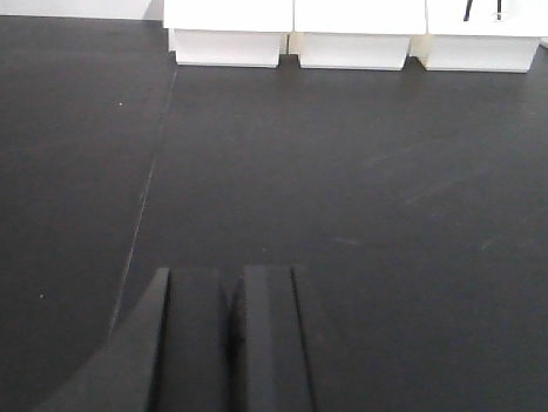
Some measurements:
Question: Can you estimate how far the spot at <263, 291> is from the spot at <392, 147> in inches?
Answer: 18.1 in

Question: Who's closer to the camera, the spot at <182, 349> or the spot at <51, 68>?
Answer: the spot at <182, 349>

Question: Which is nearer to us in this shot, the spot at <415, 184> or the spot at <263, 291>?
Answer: the spot at <263, 291>

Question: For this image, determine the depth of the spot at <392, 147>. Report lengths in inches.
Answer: 21.4 in

